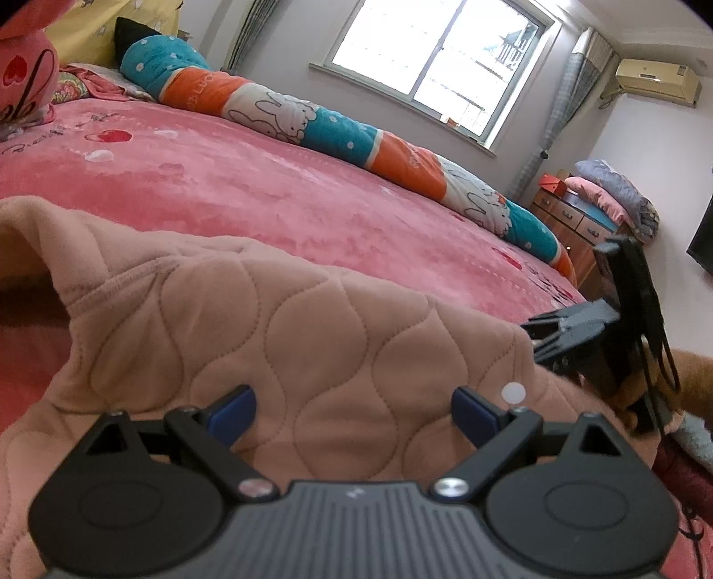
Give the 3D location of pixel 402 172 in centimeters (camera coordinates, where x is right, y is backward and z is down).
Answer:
(12.9, -87.0, -38.6)

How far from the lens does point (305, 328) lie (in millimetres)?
136

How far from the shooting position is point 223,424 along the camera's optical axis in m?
0.10

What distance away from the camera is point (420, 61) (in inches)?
71.89

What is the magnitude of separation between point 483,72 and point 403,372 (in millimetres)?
2641

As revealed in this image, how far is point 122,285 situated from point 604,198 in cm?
190.4

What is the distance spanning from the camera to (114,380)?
11.4cm

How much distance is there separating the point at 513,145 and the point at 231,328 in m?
2.55

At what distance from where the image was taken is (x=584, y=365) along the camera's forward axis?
192mm

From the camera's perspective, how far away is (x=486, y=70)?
1.84 meters

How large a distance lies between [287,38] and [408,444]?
7.927 ft

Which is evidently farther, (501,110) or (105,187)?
(501,110)

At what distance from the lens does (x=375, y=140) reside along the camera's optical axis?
0.85m

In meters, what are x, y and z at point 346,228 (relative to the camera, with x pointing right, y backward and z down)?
(-0.012, -0.419, -0.105)

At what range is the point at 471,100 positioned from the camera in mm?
1985

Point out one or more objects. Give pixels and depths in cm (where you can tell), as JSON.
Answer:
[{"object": "long rolled blanket", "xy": [312, 120], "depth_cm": 80.4}, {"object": "pink pillow", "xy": [22, 71]}, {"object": "window", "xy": [428, 54]}, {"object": "dresser", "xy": [575, 223], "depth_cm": 157.3}, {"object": "garment", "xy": [285, 321], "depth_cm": 13.5}, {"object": "bed", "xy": [276, 178], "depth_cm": 46.7}]

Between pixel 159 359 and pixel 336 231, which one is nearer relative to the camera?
pixel 159 359

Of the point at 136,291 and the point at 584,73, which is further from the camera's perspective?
the point at 584,73
